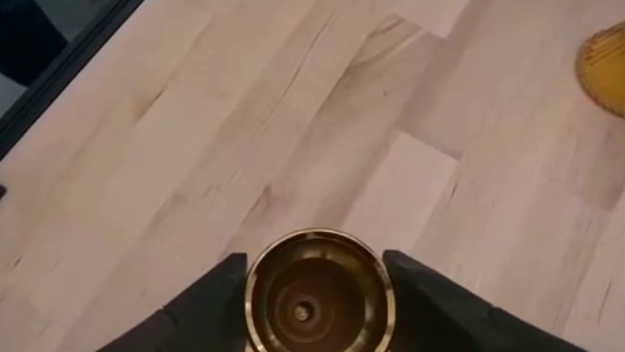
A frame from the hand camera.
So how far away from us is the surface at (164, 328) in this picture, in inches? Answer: about 2.5 inches
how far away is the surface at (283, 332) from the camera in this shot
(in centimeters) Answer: about 9.4 centimeters
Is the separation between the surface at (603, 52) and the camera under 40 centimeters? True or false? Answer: true
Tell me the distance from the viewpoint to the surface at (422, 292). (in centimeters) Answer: about 8.4 centimeters
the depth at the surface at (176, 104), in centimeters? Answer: about 28.4 centimeters
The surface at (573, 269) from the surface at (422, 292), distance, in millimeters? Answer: about 228 millimeters
